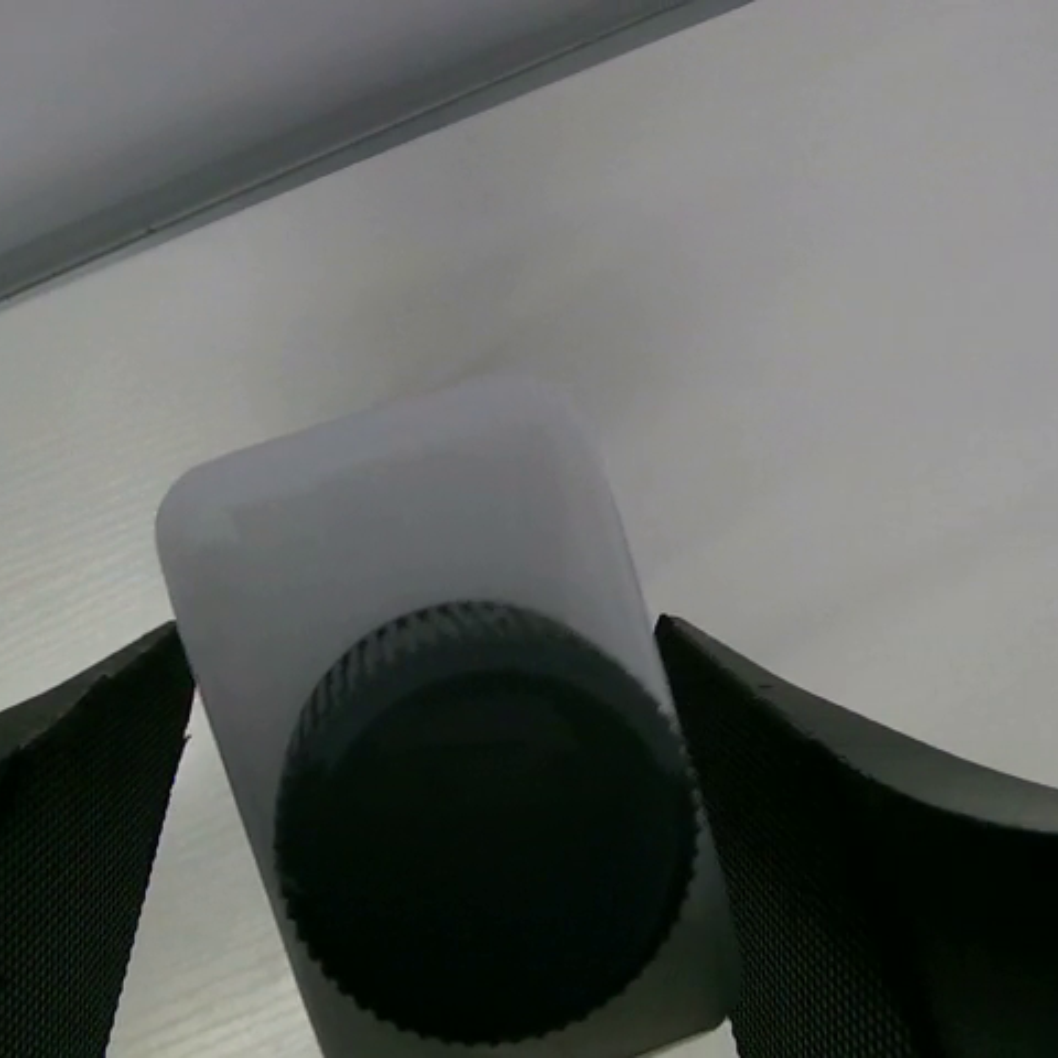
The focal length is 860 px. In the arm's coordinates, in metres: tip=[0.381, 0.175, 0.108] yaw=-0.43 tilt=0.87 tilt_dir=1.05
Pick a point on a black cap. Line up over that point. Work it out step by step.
Black cap: pixel (490, 810)
Where the gripper would land: (419, 638)
Gap right in the picture ≈ -0.001 m
Gap up in the picture ≈ -0.005 m
Picture right, in the arm's axes = (cos(yaw), sin(yaw)) = (cos(-0.43), sin(-0.43)) = (0.909, -0.417)
Picture up, in the arm's axes = (-sin(yaw), cos(yaw)) = (0.417, 0.909)
Move = gap right × picture right + gap up × picture up = -0.001 × (0.909, -0.417) + (-0.005) × (0.417, 0.909) = (-0.003, -0.004) m
Goal = tip + move = (0.381, 0.175) + (-0.003, -0.004) = (0.378, 0.171) m
Length of the move = √((-0.003)² + (-0.004)²) = 0.005 m
Lined up to begin with (within 0.02 m)? 0.005 < 0.02, so yes
